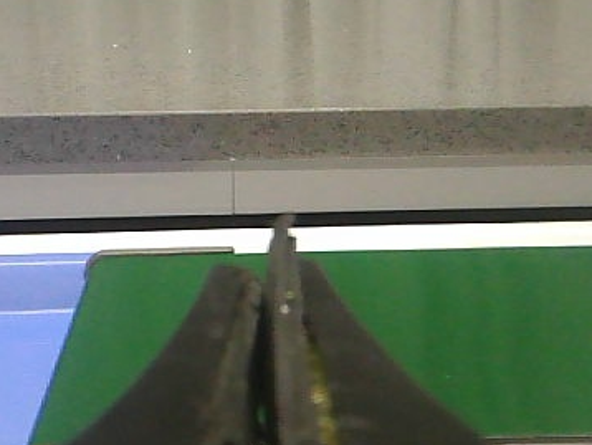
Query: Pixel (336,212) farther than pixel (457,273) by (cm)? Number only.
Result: 20.0
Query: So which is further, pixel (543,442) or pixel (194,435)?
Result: pixel (543,442)
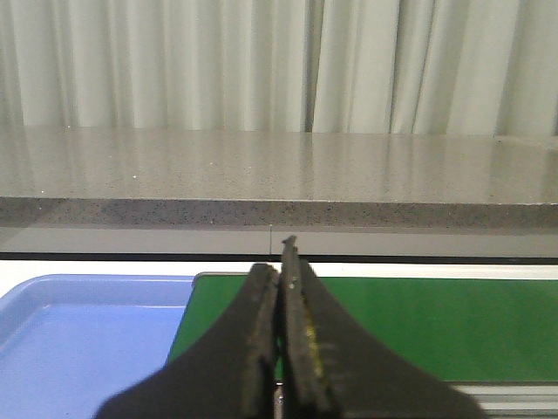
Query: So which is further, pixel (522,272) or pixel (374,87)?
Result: pixel (374,87)
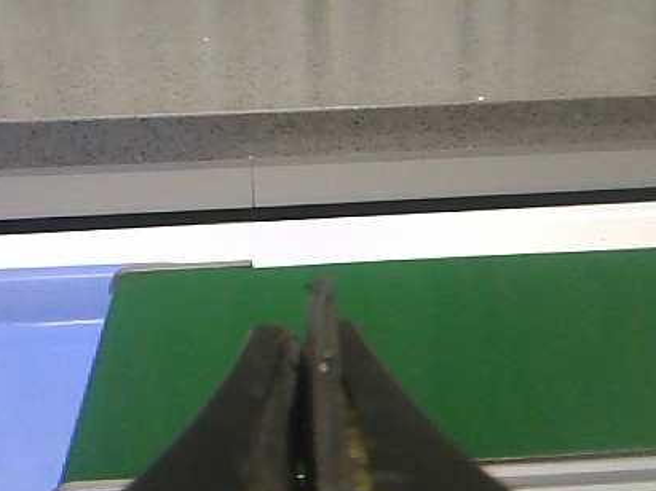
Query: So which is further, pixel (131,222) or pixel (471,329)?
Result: pixel (131,222)
